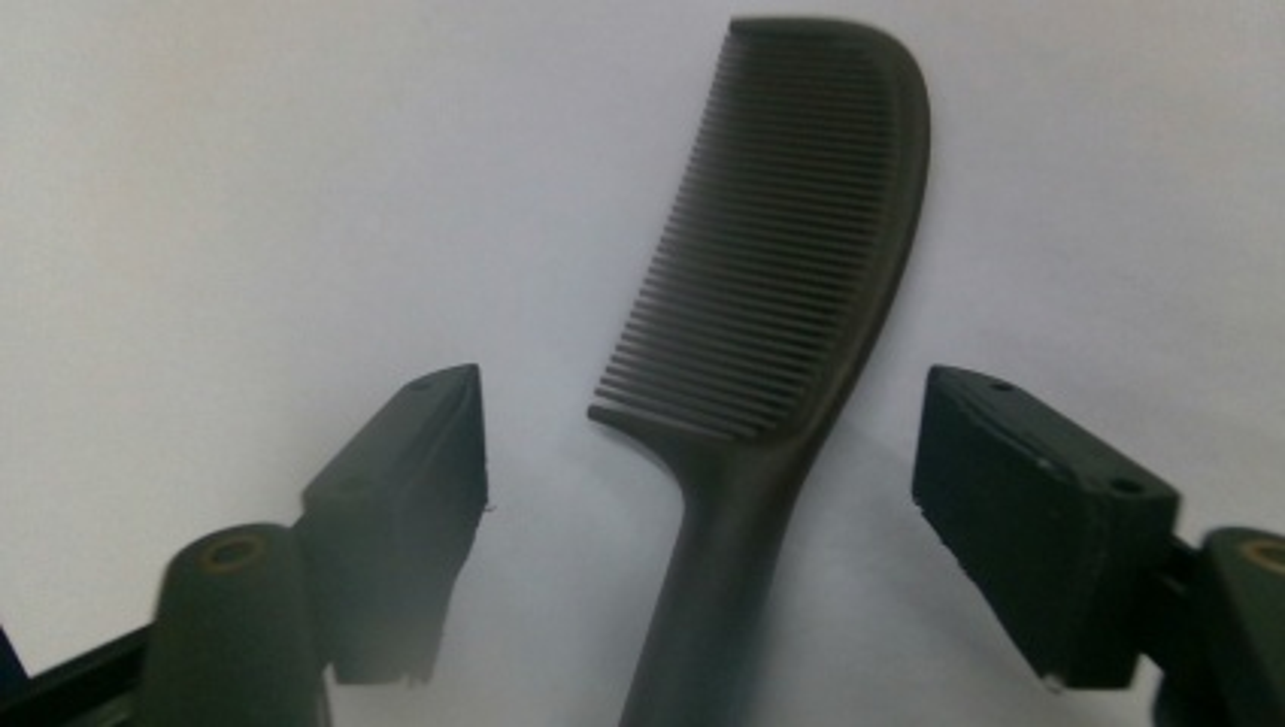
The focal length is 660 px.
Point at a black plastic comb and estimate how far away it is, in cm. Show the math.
Location: (765, 298)
Edge pixels: (625, 331), (838, 409)
Apparent span = √((838 - 625)² + (409 - 331)²) = 227 px
True span ≈ 4.8 cm
Depth = focal length × true span / apparent span = 660 × 4.8 / 227 = 14.0 cm
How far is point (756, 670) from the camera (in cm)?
12.4
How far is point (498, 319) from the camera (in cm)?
15.4
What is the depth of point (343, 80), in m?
0.18
